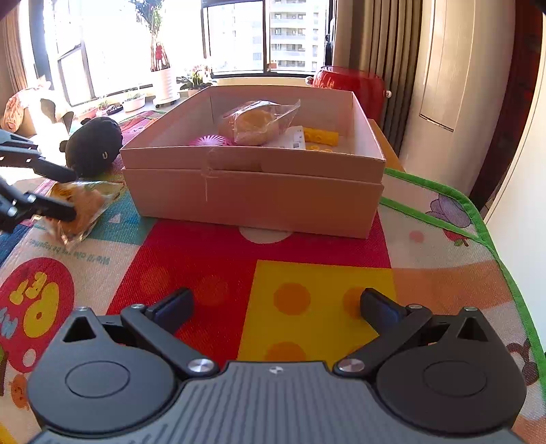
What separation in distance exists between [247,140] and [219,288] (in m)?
0.150

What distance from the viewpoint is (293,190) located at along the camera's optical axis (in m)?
0.172

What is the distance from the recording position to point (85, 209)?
0.618 feet

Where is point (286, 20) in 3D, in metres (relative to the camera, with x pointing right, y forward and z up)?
(0.098, 1.990, 2.189)

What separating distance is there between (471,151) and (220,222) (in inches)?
35.49

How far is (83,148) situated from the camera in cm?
23.8

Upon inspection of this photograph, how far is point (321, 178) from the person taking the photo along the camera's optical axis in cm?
16.3

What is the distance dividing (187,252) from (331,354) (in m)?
0.124

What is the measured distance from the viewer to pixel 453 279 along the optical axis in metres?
0.158

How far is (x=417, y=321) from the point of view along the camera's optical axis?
0.249 ft

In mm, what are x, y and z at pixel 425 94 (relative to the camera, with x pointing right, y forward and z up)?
(500, 664, 460)

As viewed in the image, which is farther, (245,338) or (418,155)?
(418,155)

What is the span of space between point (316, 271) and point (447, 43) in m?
0.837

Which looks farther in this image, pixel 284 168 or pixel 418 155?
pixel 418 155

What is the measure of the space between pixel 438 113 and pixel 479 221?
67.4 centimetres

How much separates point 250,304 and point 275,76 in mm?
2805

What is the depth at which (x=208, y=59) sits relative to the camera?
222.4 centimetres

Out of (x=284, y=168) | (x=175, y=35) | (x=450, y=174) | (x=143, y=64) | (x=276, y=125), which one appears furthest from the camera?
(x=143, y=64)

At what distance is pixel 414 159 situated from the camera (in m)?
0.821

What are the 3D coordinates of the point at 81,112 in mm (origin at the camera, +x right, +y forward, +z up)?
(-2824, 2589, 1717)

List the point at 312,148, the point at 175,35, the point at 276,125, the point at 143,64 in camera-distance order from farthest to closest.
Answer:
the point at 143,64, the point at 175,35, the point at 312,148, the point at 276,125

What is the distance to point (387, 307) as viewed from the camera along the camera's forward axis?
3.92 inches

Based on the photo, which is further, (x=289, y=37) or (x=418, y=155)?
(x=289, y=37)
